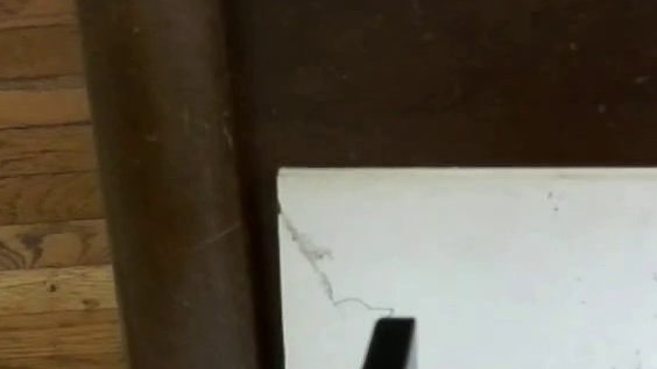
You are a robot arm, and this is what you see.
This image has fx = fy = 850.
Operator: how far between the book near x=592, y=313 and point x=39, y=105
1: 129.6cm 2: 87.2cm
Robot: 2
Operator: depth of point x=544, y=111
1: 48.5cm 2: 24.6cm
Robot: 2
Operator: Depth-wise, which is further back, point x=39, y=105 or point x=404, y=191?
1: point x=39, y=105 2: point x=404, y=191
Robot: 1
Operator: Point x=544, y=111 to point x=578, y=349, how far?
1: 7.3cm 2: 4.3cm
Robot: 1
